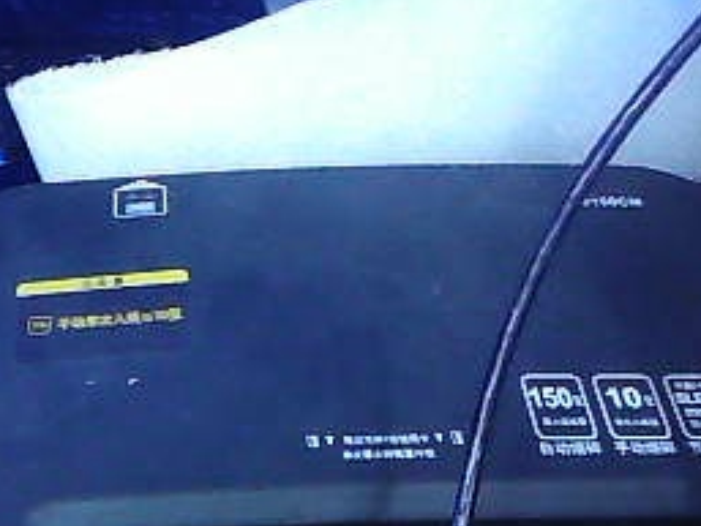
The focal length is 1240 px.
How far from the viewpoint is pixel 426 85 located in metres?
0.528

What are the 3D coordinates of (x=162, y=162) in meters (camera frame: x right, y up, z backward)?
(-0.080, 0.043, -0.527)

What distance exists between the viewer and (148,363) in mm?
443

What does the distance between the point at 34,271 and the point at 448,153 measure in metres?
0.186

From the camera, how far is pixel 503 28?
1.710 ft

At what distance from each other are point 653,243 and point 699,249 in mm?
17

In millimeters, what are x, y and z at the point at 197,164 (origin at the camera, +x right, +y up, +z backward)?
(-65, 42, -529)

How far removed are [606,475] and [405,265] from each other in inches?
4.09

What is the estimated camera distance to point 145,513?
408mm

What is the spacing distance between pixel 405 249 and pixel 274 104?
8.8 centimetres

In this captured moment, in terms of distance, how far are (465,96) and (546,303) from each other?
4.11 inches

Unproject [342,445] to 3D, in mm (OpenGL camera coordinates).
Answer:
(-3, -60, -428)

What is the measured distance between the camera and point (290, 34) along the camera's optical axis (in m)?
0.514

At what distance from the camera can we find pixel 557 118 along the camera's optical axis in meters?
0.541

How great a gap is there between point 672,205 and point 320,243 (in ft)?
0.463

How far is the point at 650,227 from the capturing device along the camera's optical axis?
50.7 cm

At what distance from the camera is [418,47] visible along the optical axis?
0.521 metres

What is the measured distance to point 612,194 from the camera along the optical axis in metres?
0.516
